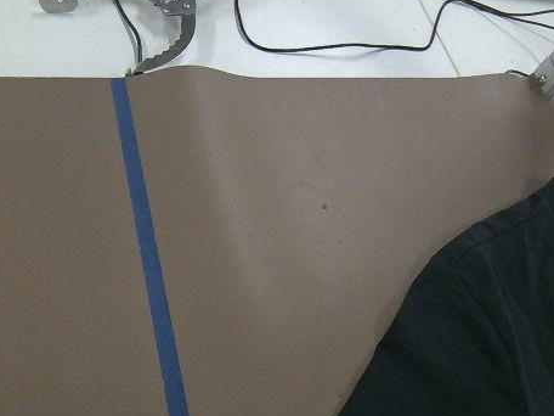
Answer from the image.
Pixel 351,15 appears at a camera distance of 26.9 inches.
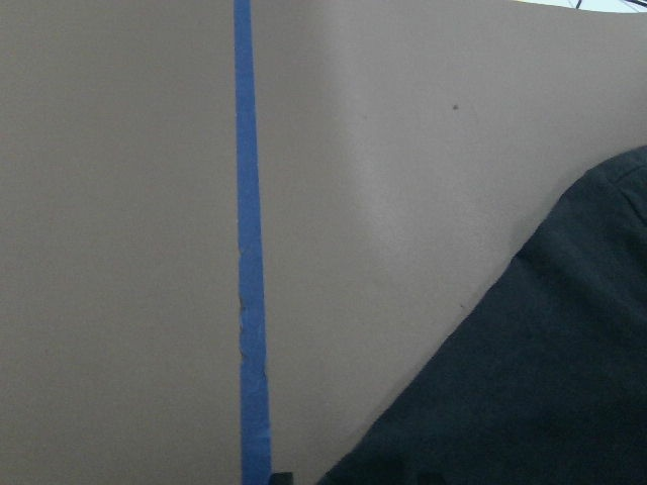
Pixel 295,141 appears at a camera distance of 9.3 inches.
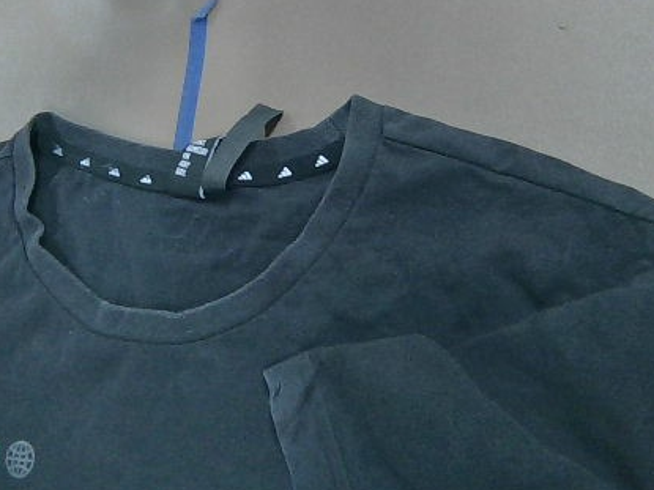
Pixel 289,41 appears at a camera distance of 14.8 inches.
